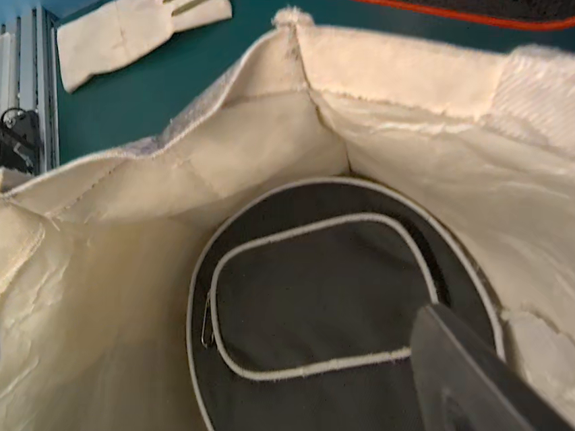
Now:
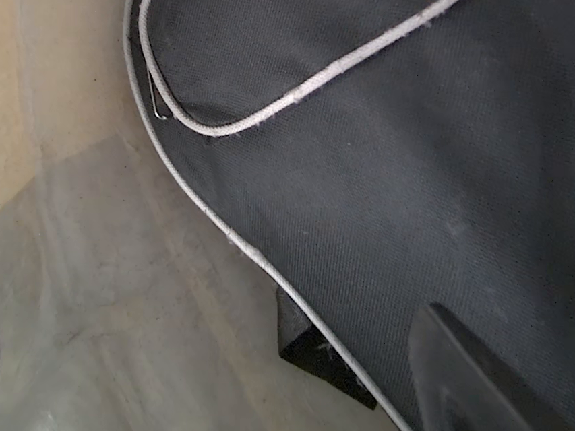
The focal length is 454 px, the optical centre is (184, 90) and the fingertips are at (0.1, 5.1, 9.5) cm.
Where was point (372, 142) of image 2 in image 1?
[344, 426]
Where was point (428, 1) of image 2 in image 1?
[396, 346]
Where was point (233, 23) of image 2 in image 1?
[275, 304]
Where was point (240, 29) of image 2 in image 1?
[279, 310]
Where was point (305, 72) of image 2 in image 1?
[313, 357]
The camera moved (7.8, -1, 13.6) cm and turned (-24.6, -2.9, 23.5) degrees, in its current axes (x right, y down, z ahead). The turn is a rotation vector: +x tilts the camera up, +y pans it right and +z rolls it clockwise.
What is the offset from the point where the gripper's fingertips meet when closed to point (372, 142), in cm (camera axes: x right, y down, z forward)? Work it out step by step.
Match in image 1: (344, 426)
Lens distortion: small, but non-square pixels can throw off triangulation
Estimated depth ≈ 17.8 cm
Right of the camera = (x - centre x) * depth / focal length = (372 - 184) * 17.8 / 454 = 7.4 cm
Down from the camera = (y - centre y) * depth / focal length = (142 - 90) * 17.8 / 454 = 2.0 cm
Offset = (right, down, depth) - fingertips = (7.4, 2.0, 17.8) - (0.1, 5.1, 9.5) = (7.3, -3.1, 8.3) cm
Between the fingers? no
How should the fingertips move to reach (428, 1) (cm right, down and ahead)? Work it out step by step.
Match in image 1: (396, 346)
Lens distortion: small, but non-square pixels can throw off triangulation
Estimated depth ≈ 16.4 cm
Right of the camera ≈ 8.8 cm
Down from the camera ≈ -3.0 cm
Offset = (right, down, depth) - fingertips = (8.8, -3.0, 16.4) - (0.1, 5.1, 9.5) = (8.7, -8.1, 6.9) cm
Between the fingers? no
